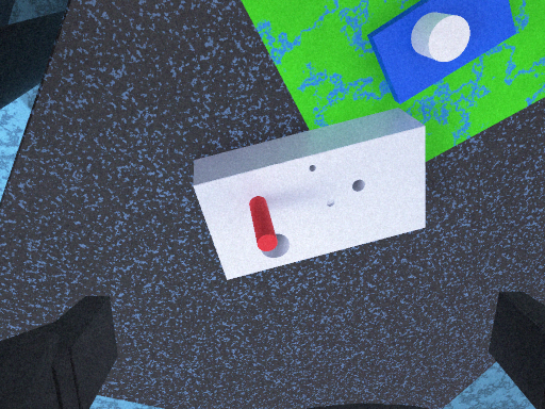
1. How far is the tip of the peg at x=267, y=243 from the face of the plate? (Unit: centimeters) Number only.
5.0
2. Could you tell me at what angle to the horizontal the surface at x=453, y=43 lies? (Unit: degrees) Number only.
0
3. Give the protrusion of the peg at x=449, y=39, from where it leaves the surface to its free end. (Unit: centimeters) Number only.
2.6
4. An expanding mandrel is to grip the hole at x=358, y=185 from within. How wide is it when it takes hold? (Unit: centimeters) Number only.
1.0
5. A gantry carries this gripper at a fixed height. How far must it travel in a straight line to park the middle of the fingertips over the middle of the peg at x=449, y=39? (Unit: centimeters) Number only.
14.5
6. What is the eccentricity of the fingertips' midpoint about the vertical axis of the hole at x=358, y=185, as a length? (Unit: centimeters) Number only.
10.6
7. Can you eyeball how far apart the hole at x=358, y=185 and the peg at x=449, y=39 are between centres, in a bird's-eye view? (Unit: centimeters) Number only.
11.4
